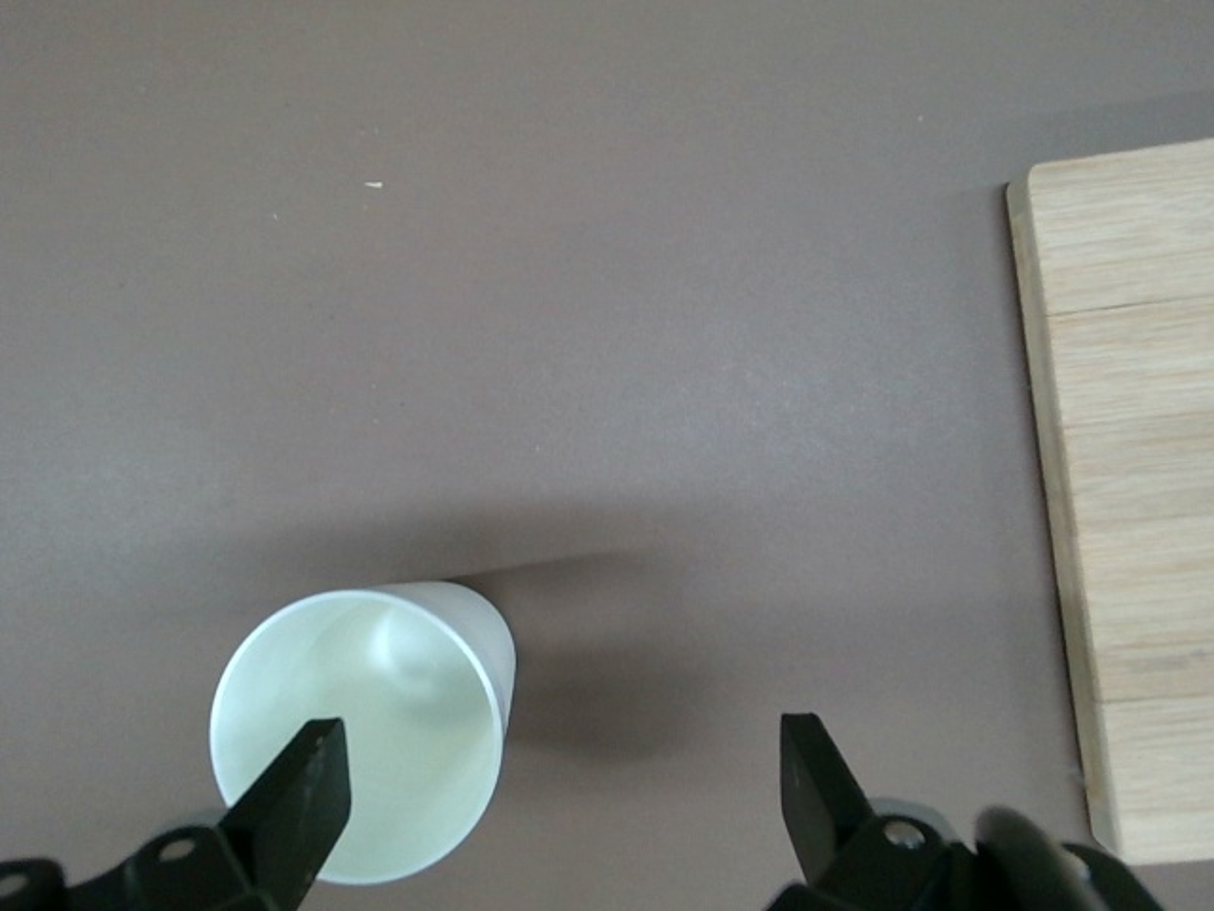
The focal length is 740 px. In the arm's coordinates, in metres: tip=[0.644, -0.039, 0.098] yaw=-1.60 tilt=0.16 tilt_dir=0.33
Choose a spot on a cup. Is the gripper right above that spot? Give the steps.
Cup: pixel (410, 663)
Where the gripper would land: (594, 633)
Offset right in the image ≈ -0.068 m
Offset up in the image ≈ -0.011 m
Image right, in the arm's axes = (cos(yaw), sin(yaw)) = (cos(-1.60), sin(-1.60)) = (-0.029, -1.000)
Image up, in the arm's axes = (-sin(yaw), cos(yaw)) = (1.000, -0.029)
Move = offset right · image right + offset up · image up = -0.068 · (-0.029, -1.000) + (-0.011) · (1.000, -0.029) = (-0.009, 0.068) m
Goal = tip + move = (0.644, -0.039) + (-0.009, 0.068) = (0.635, 0.029) m
Length of the move = √((-0.009)² + 0.068²) = 0.069 m
Lined up (within 0.02 m)? 0.069 ≥ 0.02, so no
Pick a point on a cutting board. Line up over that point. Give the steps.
Cutting board: pixel (1110, 228)
Where the gripper would land: (594, 633)
Offset right in the image ≈ 0.178 m
Offset up in the image ≈ 0.137 m
Image right, in the arm's axes = (cos(yaw), sin(yaw)) = (cos(-1.60), sin(-1.60)) = (-0.029, -1.000)
Image up, in the arm's axes = (-sin(yaw), cos(yaw)) = (1.000, -0.029)
Move = offset right · image right + offset up · image up = 0.178 · (-0.029, -1.000) + 0.137 · (1.000, -0.029) = (0.132, -0.182) m
Goal = tip + move = (0.644, -0.039) + (0.132, -0.182) = (0.776, -0.221) m
Length of the move = √(0.132² + (-0.182)²) = 0.225 m
Already lined up (within 0.02 m)? 0.225 ≥ 0.02, so no
